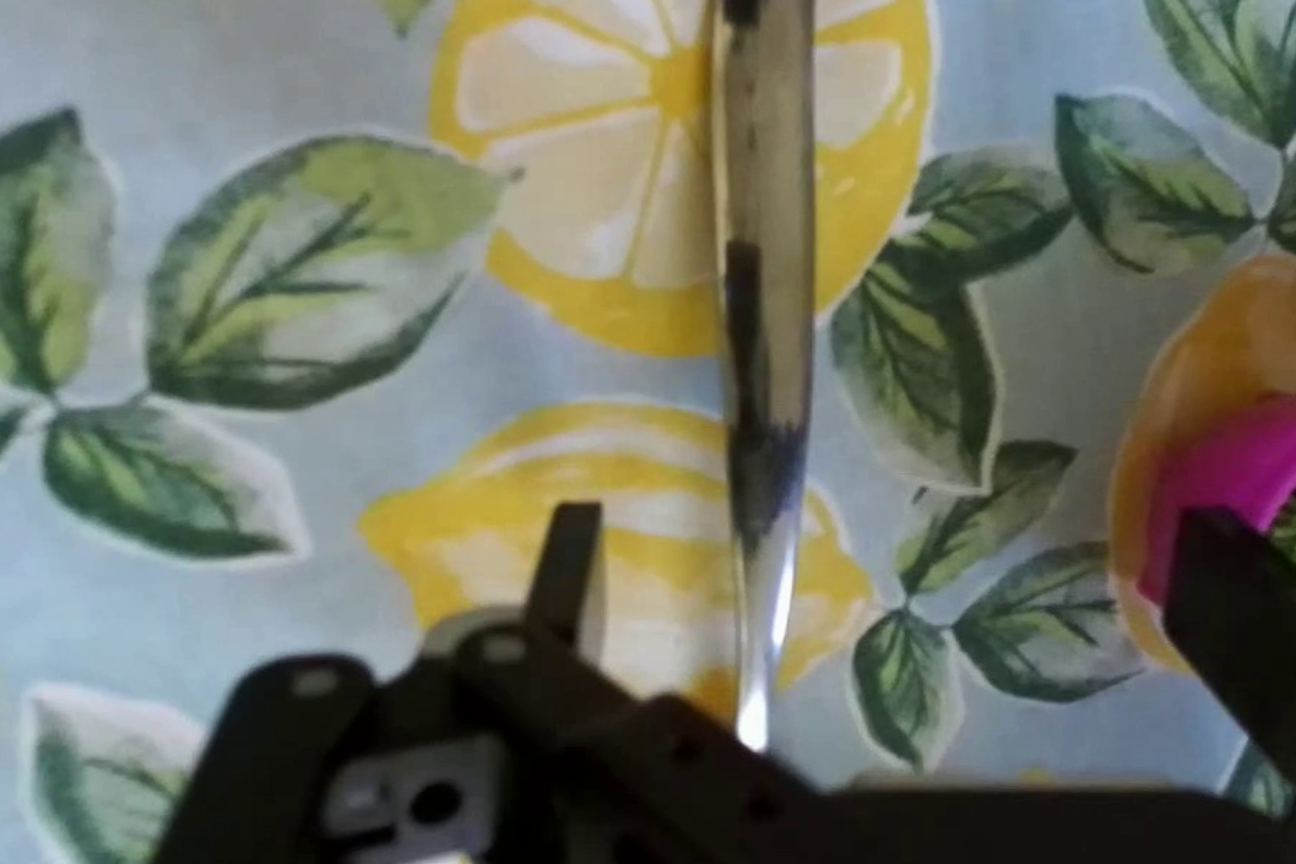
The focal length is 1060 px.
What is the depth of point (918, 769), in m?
0.206
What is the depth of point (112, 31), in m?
0.135
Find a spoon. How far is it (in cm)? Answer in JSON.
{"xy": [763, 294], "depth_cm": 16.5}
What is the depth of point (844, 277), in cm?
17.3
